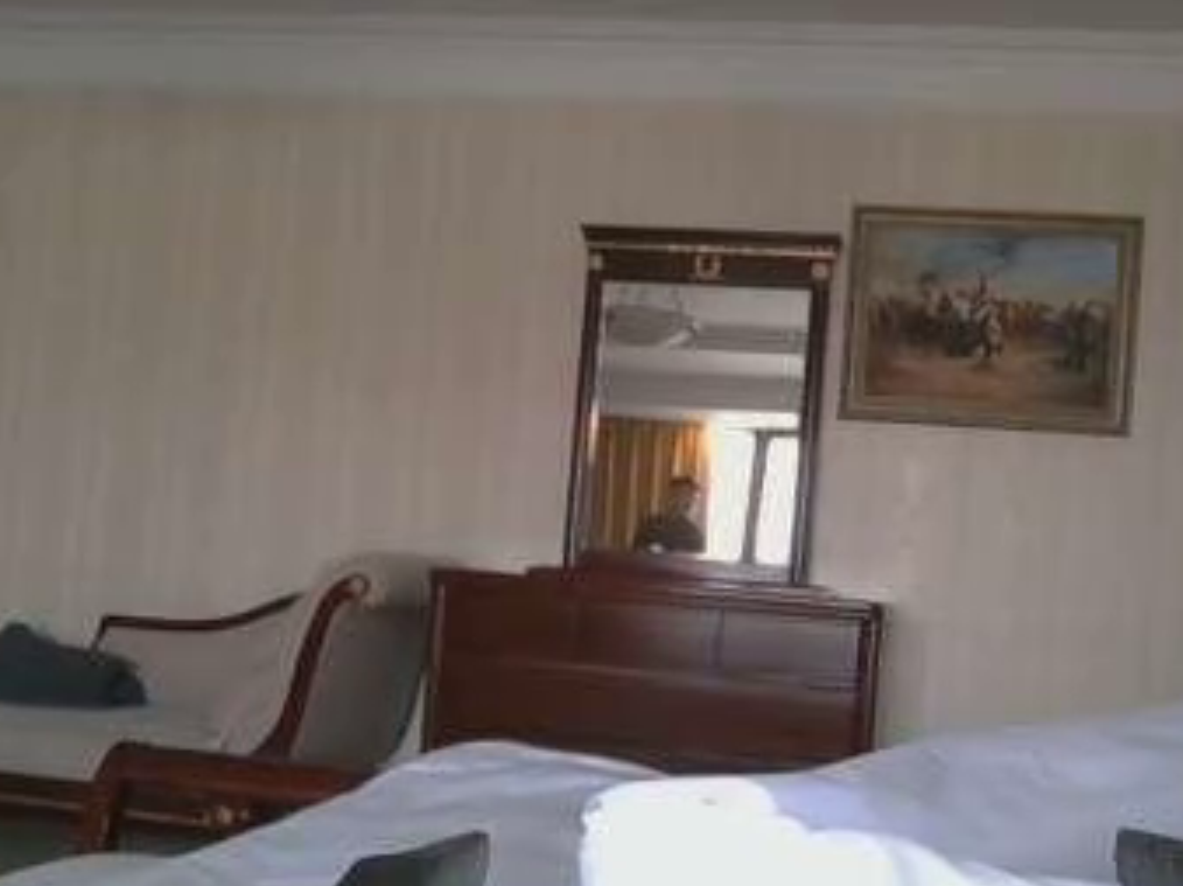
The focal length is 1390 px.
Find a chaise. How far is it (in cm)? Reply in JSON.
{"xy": [285, 698], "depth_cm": 321.0}
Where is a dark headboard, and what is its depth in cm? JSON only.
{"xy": [659, 667], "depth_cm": 333.8}
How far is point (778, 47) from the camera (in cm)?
378.4
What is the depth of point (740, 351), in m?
3.742
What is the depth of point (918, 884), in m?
0.487
